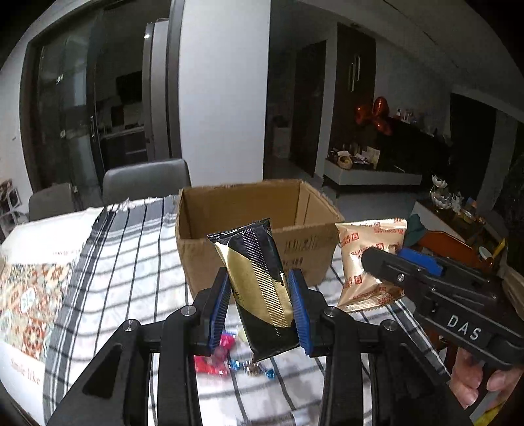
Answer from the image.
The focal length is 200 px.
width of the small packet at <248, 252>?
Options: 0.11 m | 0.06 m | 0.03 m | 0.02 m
0.03 m
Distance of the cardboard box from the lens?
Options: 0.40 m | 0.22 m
0.40 m
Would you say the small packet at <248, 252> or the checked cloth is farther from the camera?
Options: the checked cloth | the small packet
the checked cloth
